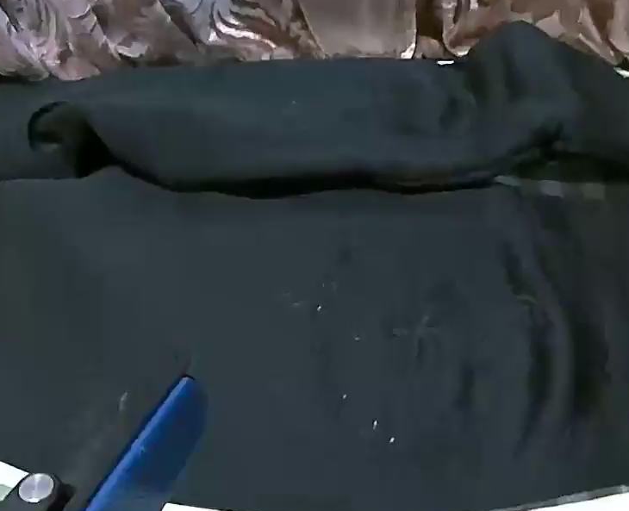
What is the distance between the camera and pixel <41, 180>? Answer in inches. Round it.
approximately 13 inches
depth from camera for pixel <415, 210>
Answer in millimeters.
approximately 277 millimeters
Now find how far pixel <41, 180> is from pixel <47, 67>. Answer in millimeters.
approximately 229 millimeters
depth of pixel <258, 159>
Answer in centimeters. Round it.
approximately 31 centimeters
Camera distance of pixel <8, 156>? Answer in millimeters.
approximately 351 millimeters
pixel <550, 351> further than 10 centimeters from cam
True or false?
true
